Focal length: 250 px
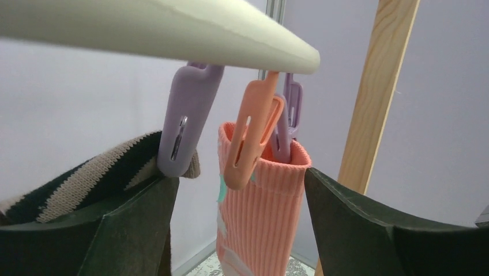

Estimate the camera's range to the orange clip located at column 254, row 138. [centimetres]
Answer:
13.6 centimeters
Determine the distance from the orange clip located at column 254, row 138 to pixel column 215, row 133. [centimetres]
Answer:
42.7 centimeters
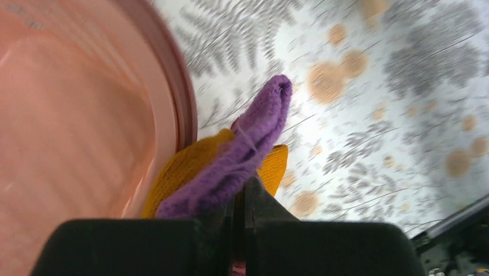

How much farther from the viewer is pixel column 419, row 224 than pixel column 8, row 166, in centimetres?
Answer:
9.8 centimeters
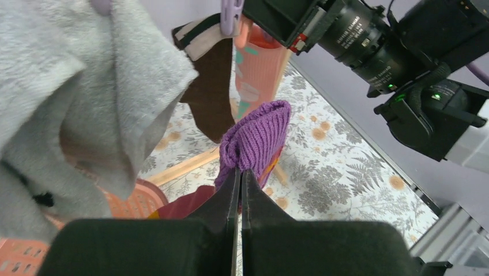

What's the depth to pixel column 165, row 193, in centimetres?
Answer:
54.5 centimeters
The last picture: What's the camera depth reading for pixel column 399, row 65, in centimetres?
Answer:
25.6 centimeters
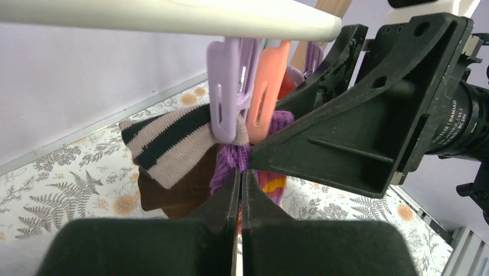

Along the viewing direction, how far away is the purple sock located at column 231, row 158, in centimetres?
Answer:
13.9 centimeters
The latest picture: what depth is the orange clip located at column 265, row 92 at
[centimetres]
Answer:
14.0 centimeters
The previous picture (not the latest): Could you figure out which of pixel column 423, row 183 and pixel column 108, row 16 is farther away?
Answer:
pixel column 423, row 183
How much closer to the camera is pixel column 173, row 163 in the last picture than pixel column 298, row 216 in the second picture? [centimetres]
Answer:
15.4 centimeters
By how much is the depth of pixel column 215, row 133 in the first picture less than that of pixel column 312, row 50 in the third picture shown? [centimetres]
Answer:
26.0 centimeters
